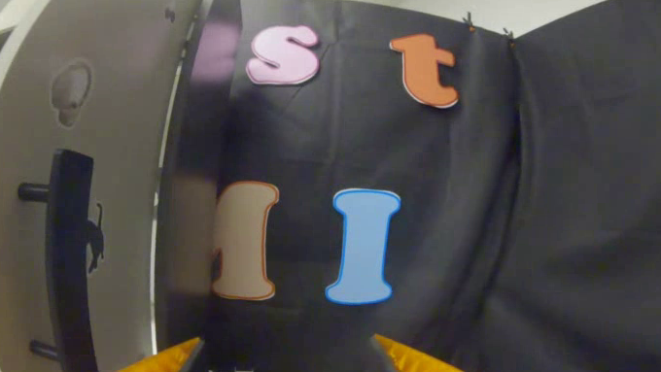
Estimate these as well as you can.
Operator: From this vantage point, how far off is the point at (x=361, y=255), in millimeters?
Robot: 718 millimeters
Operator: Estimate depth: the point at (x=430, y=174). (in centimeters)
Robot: 76.2 centimeters
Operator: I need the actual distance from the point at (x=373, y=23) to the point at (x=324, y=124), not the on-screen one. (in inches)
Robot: 16.4 inches
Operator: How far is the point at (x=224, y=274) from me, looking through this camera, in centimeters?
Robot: 67.7 centimeters
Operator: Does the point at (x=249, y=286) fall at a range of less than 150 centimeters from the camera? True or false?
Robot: True
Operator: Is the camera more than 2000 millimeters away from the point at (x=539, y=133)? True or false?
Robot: False
